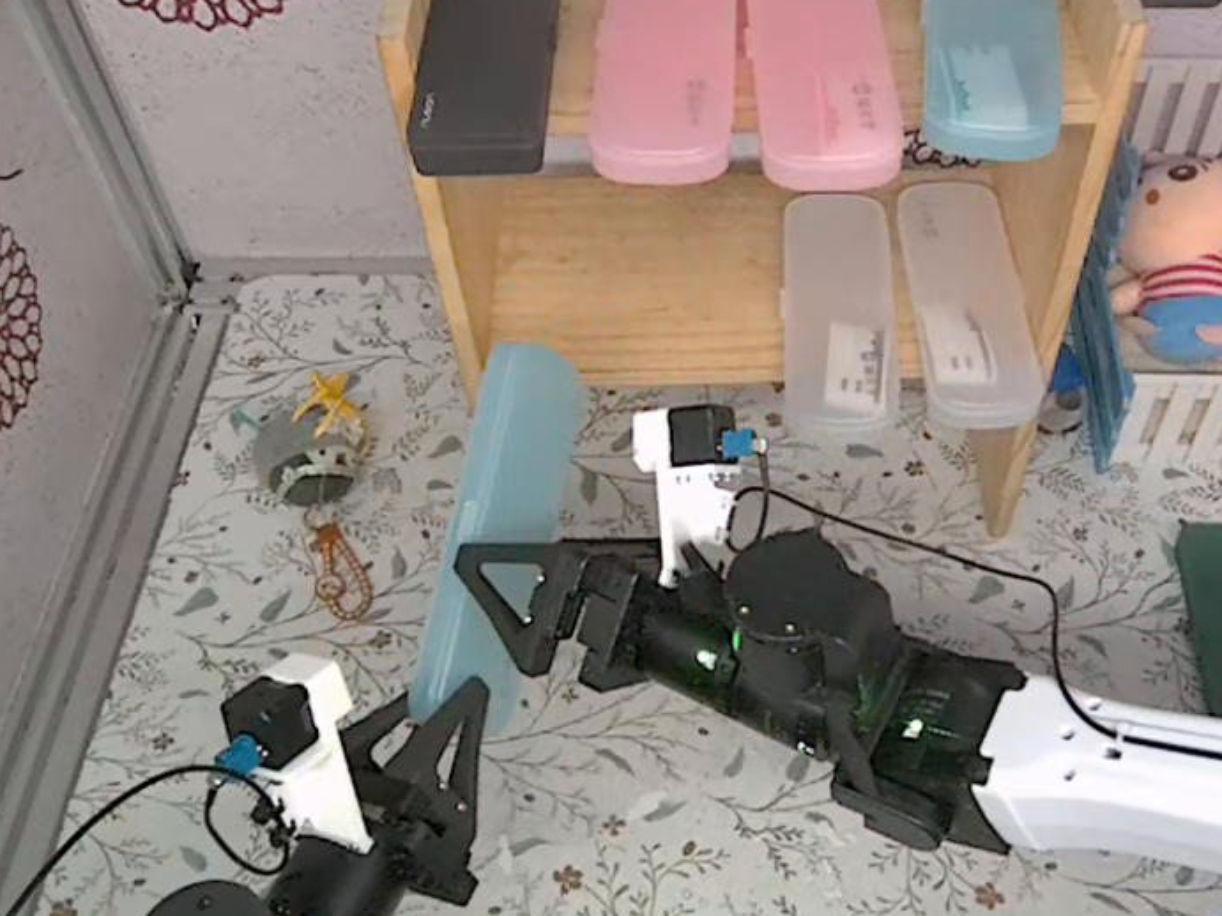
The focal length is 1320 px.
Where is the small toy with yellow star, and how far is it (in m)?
(319, 455), 1.027 m
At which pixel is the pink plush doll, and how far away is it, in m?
(1192, 223), 1.064 m
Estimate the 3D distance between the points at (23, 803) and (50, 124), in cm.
54.4
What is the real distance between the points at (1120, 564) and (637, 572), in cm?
53.6
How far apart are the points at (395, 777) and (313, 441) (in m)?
0.452
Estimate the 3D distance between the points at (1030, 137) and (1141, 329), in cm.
43.3
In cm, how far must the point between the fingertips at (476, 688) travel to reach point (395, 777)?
7.9
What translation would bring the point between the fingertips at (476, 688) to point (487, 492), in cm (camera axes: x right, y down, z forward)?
0.6, -10.5, -0.3
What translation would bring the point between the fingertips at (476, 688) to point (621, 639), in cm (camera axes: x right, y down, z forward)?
8.3, -3.8, -6.0
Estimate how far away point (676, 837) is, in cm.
90.1
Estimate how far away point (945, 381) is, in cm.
86.4
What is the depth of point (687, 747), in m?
0.938
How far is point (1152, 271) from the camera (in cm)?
108.5
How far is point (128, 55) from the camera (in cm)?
110.4
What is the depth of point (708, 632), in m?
0.641
